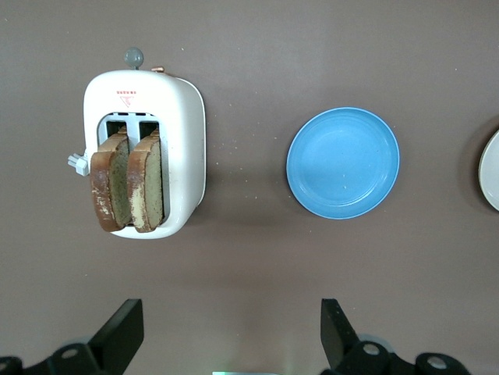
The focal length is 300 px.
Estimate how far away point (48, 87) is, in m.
0.518
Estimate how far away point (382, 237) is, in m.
0.592
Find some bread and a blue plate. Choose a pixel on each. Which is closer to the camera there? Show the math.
Bread: at (107, 163), depth ≈ 32.6 cm
Blue plate: at (344, 158), depth ≈ 54.6 cm
Compare the depths: 32.6 < 54.6
Closer to the camera: bread
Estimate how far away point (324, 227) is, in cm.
58.6
